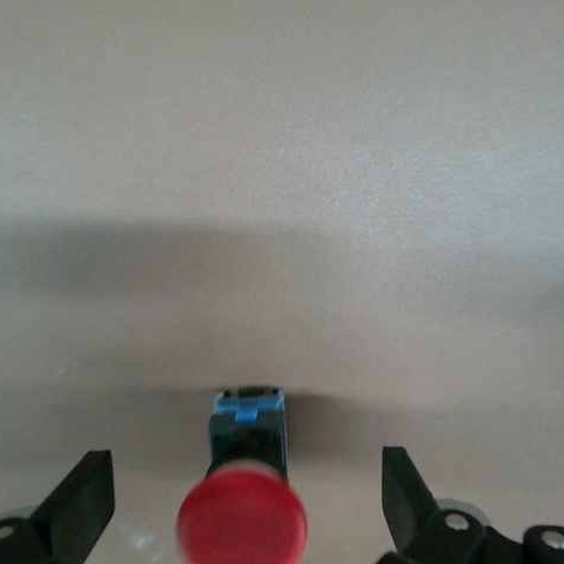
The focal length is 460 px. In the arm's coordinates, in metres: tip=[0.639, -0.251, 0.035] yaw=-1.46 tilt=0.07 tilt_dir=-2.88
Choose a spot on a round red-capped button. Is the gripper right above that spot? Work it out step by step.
Round red-capped button: at (242, 517)
Going straight down, the gripper lands at: (250, 459)
Gap right in the picture ≈ -0.001 m
Gap up in the picture ≈ -0.004 m
Picture right, in the arm's axes = (cos(yaw), sin(yaw)) = (cos(-1.46), sin(-1.46)) = (0.111, -0.994)
Picture up, in the arm's axes = (-sin(yaw), cos(yaw)) = (0.994, 0.111)
Move = gap right · picture right + gap up · picture up = -0.001 · (0.111, -0.994) + (-0.004) · (0.994, 0.111) = (-0.004, 0.001) m
New position = tip + move = (0.639, -0.251) + (-0.004, 0.001) = (0.635, -0.250) m
Distance to move = √((-0.004)² + 0.001²) = 0.004 m
Lined up (within 0.02 m)? 0.004 < 0.02, so yes
